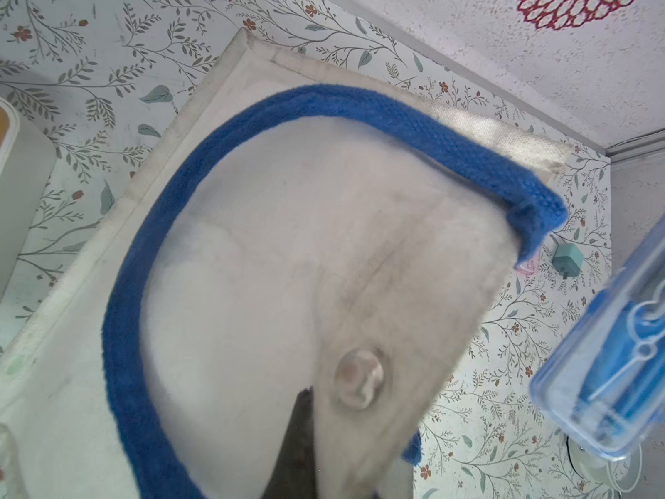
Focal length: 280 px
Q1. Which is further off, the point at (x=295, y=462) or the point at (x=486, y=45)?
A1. I'd go with the point at (x=486, y=45).

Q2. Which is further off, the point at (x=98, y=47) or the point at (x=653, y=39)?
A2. I'd go with the point at (x=653, y=39).

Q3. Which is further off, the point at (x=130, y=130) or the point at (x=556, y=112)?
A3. I'd go with the point at (x=556, y=112).

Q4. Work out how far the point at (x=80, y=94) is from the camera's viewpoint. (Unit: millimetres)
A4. That's 262 millimetres.

